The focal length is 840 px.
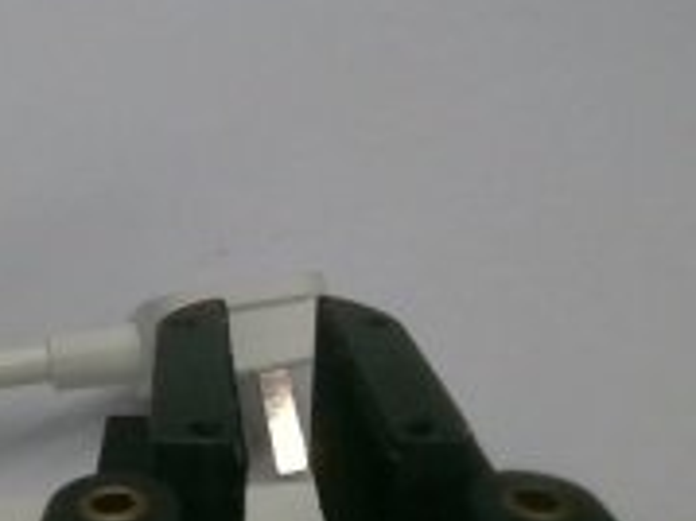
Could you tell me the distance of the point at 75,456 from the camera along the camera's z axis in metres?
0.159

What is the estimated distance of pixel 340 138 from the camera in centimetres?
23.7

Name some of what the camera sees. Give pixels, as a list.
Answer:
- white plug (243, 324)

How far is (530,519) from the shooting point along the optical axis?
72 millimetres

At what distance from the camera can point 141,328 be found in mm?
147

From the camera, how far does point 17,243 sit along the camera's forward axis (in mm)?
191

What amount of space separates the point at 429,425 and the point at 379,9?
0.735ft

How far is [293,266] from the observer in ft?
0.667

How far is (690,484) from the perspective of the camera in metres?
0.185

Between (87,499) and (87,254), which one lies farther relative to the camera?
(87,254)

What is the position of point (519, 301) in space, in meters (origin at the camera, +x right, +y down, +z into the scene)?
(0.039, 0.010, 0.210)

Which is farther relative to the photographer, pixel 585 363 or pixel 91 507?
pixel 585 363

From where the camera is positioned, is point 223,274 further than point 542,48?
No

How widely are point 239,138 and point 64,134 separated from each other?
0.155 feet

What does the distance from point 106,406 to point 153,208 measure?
0.058 m

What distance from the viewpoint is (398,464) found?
3.00 inches

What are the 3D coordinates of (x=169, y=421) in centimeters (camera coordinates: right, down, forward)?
(-1.7, 1.5, 7.9)

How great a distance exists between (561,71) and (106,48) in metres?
0.137
